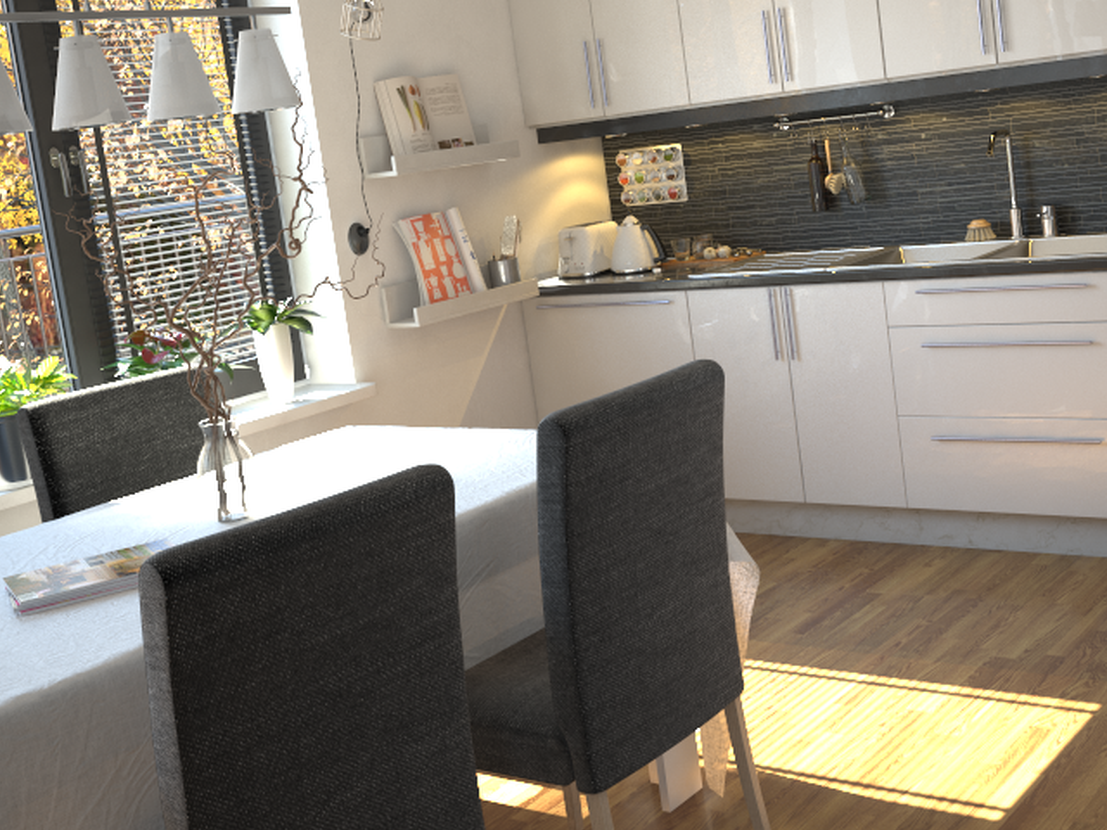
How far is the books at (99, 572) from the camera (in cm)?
249.2
